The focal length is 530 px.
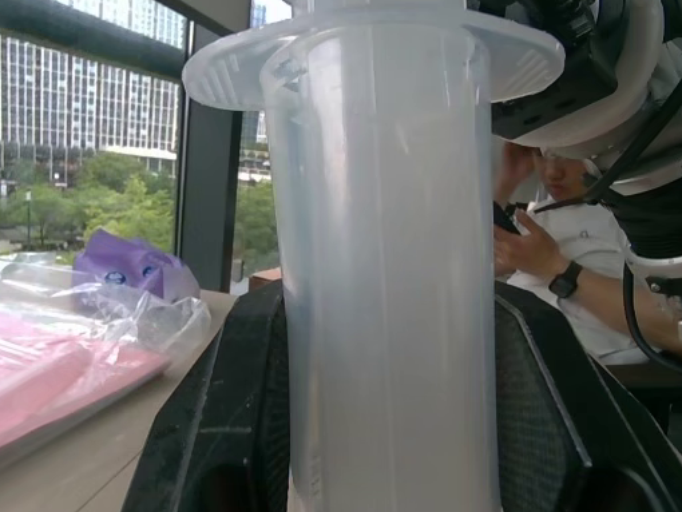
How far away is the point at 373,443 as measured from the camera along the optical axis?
79mm

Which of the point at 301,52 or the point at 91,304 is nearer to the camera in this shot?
the point at 301,52

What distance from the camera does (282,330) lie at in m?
0.084

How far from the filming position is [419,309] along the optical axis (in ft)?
0.250

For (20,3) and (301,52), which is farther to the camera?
(20,3)

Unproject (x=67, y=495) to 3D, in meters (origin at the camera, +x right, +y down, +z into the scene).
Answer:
(-0.146, 0.128, 0.276)

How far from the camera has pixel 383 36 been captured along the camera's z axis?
0.245ft

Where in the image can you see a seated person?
(571, 229)

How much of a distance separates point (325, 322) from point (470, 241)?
2.4cm

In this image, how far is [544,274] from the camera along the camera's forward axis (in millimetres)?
956

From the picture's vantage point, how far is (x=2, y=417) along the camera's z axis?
29.4cm

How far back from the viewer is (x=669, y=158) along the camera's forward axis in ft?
0.772

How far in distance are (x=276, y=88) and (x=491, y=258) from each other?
43 millimetres

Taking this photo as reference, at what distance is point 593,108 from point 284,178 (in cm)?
14.4

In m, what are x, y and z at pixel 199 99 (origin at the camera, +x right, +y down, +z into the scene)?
(-0.025, -0.028, 0.096)

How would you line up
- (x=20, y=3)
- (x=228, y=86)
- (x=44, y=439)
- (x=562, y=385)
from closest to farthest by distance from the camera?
(x=562, y=385)
(x=228, y=86)
(x=44, y=439)
(x=20, y=3)

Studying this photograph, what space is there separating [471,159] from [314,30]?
2.9 cm

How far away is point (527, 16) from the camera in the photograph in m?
0.155
